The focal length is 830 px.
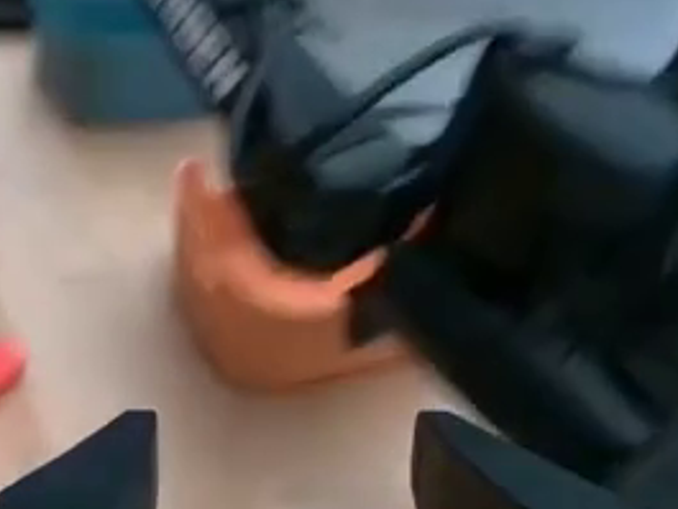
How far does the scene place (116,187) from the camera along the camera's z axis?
590mm

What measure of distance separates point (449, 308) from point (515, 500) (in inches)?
9.39

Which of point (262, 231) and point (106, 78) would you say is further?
point (106, 78)

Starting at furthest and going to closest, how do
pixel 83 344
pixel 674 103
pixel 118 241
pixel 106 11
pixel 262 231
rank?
pixel 106 11, pixel 118 241, pixel 83 344, pixel 262 231, pixel 674 103

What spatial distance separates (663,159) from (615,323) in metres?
0.065

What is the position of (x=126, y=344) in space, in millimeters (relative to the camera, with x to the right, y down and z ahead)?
(-128, 54, 480)

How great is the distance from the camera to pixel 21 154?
0.587 m

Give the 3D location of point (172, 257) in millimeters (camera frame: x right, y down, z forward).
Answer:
(-114, 2, 552)

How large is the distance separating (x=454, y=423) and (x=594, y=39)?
3769 mm

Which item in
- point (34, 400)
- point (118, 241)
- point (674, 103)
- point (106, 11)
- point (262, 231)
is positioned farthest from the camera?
point (106, 11)

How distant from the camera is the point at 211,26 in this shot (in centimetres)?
34.6

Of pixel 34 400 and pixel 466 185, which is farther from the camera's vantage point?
pixel 34 400

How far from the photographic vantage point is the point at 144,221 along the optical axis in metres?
0.572

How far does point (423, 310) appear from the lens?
0.322 meters

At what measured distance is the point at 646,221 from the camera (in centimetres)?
29.0

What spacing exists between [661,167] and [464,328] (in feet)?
0.280

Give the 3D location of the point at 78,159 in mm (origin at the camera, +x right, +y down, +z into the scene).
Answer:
(-197, -71, 603)

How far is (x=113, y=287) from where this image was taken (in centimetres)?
51.2

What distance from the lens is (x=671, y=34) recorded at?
12.860 ft

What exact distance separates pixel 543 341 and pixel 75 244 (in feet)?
1.099

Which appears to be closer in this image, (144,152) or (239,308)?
(239,308)

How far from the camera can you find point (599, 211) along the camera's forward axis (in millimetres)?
282

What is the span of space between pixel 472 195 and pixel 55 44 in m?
0.428
